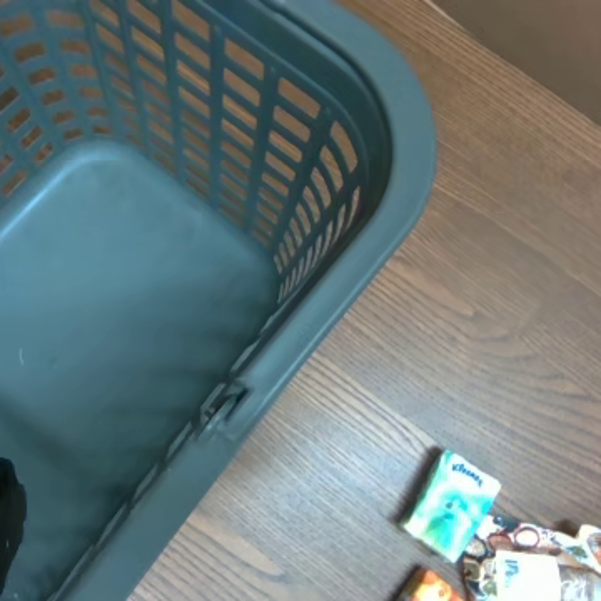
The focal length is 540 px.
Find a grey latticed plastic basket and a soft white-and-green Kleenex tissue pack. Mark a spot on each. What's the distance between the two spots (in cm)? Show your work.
Grey latticed plastic basket: at (94, 189), depth ≈ 46.5 cm
Soft white-and-green Kleenex tissue pack: at (454, 503), depth ≈ 44.5 cm
Gap across the image ≈ 40.2 cm
Depth gap = 46.5 - 44.5 = 2.0 cm
Distance = √(gap across the image² + depth gap²) = √(40.2² + 2.0²) = 40.2 cm
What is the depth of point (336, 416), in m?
0.47
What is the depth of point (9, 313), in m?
0.44
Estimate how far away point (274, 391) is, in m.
0.19
